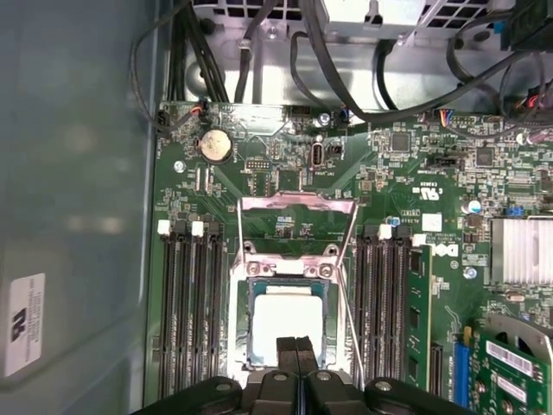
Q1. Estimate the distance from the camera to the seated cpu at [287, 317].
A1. Roughly 214 mm from the viewpoint.

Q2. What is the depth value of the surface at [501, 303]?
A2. I'd estimate 226 mm.

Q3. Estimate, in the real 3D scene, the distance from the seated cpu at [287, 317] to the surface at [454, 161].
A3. About 148 mm.

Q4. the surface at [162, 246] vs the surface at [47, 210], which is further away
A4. The surface at [162, 246] is the farther one.

